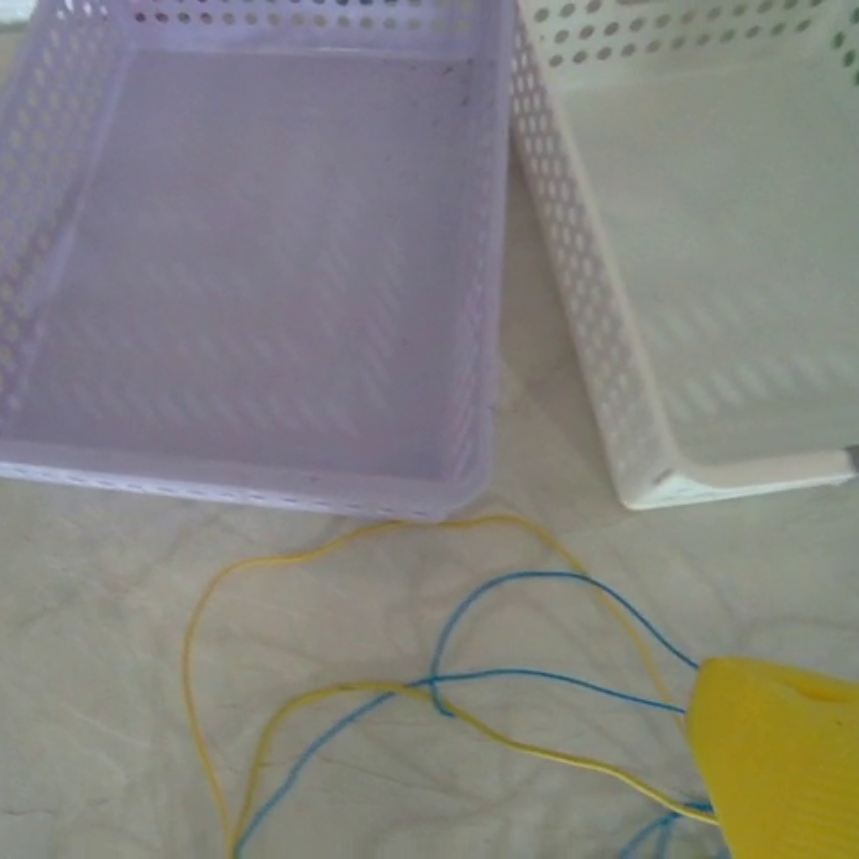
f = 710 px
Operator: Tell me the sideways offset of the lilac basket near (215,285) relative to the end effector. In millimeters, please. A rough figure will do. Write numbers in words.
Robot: sixty-five millimetres left
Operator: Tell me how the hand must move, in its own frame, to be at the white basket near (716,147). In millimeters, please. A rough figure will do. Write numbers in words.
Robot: two hundred twenty-five millimetres right, forty-three millimetres up and three hundred sixty-eight millimetres forward
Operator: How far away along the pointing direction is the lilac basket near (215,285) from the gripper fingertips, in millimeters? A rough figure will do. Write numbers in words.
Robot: three hundred twenty-six millimetres
